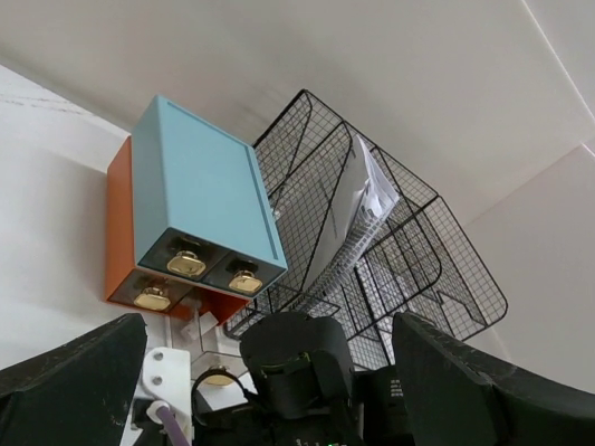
From the hand's current position, the gold knob @ (x=185, y=263) is to the left.
To line the gripper up with the teal-topped drawer box @ (x=203, y=220), it needs to move 8cm left.
The distance from the camera to the gold knob @ (x=185, y=263) is 45cm.
The teal-topped drawer box @ (x=203, y=220) appears at a camera distance of 47cm.
